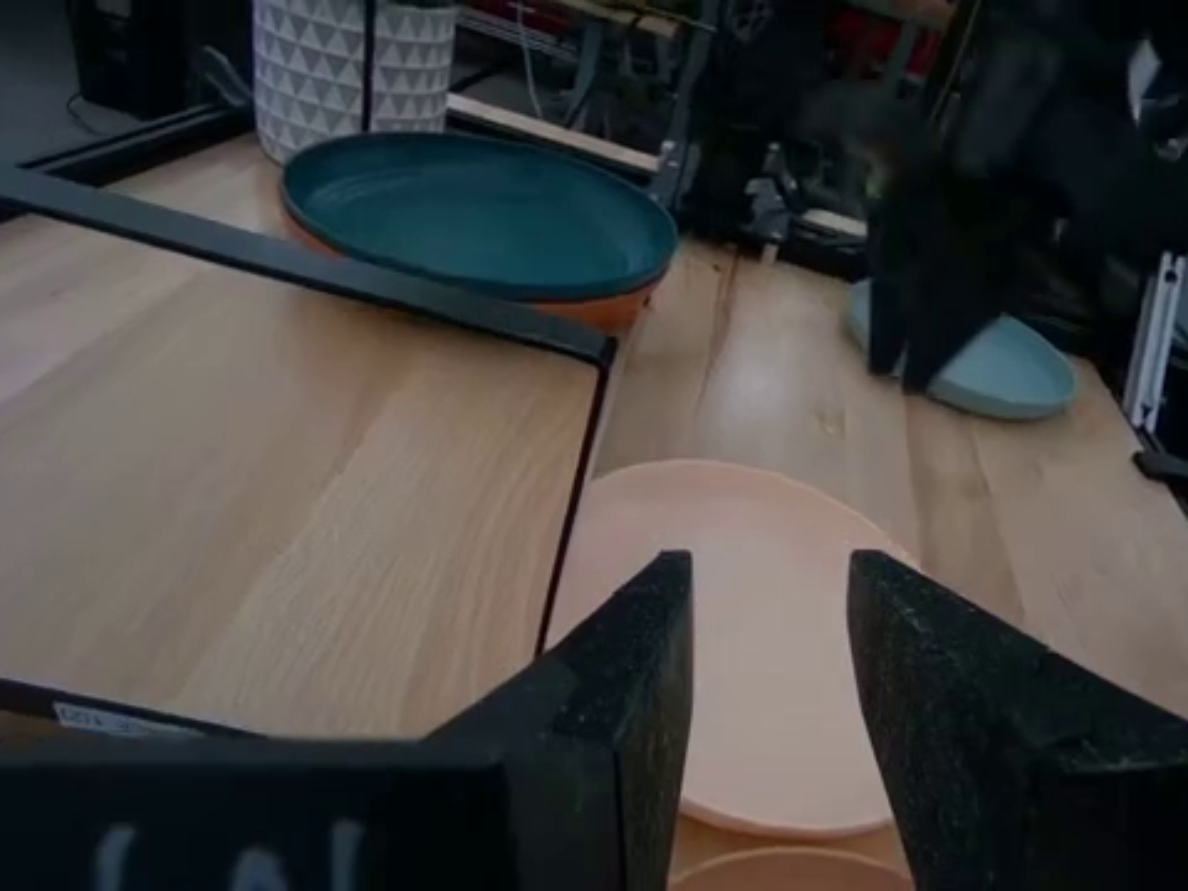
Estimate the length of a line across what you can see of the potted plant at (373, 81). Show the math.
Physical size ≈ 13.6 cm
Edge pixels: (256, 81), (449, 81)
Size in the image = 449 - 256 = 193 px
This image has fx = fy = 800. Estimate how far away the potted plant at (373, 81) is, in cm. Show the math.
Distance from the camera = focal length × physical size / size in the image = 800 × 13.6 / 193 = 56.4 cm
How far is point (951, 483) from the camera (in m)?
0.503
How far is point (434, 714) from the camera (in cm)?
22.5
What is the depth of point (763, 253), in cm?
72.3
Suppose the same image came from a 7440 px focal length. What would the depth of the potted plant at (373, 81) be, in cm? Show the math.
Distance from the camera = focal length × physical size / size in the image = 7440 × 13.6 / 193 = 524.3 cm
